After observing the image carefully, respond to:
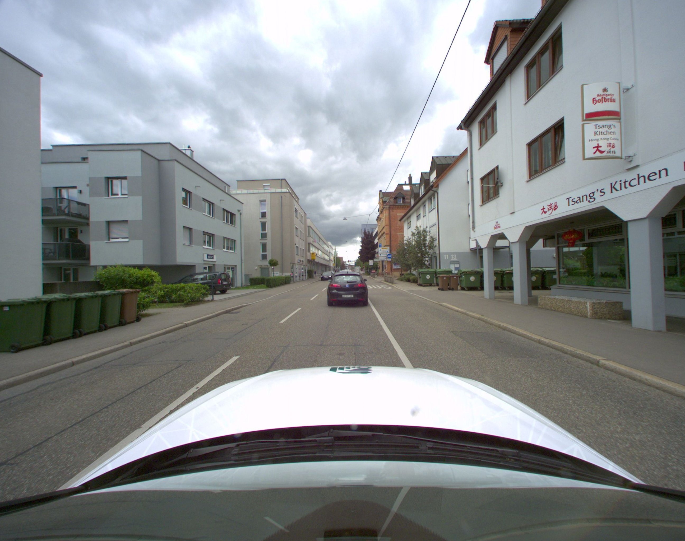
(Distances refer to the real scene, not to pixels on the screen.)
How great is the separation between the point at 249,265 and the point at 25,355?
29.4 meters

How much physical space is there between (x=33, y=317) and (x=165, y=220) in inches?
567

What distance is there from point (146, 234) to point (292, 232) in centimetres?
1937

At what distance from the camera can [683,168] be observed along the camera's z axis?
15.7 feet

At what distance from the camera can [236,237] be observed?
27526mm

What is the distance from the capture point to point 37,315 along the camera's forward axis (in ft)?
18.0

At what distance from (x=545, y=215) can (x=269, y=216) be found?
3058cm

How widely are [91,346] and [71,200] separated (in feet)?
57.7

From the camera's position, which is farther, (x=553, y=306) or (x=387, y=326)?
(x=553, y=306)

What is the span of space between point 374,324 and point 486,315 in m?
3.47

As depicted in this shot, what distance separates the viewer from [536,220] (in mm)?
8836

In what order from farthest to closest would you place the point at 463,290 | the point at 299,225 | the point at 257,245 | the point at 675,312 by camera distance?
the point at 299,225, the point at 257,245, the point at 463,290, the point at 675,312

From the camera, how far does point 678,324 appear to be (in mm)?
6024

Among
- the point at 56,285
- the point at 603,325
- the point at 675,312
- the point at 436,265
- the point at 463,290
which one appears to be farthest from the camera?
the point at 436,265

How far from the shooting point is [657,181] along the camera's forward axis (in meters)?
5.29

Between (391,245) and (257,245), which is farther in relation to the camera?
(391,245)

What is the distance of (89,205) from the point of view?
17.7m

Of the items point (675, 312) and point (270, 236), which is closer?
point (675, 312)

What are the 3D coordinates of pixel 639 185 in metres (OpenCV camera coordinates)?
(6.41, -1.81, 5.62)

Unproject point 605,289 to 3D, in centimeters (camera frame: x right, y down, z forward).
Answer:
(898, 70, 891)

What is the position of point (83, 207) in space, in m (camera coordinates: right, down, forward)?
(-18.20, -4.17, 17.66)

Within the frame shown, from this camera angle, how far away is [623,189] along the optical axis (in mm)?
5942

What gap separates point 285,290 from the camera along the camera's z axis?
21159mm
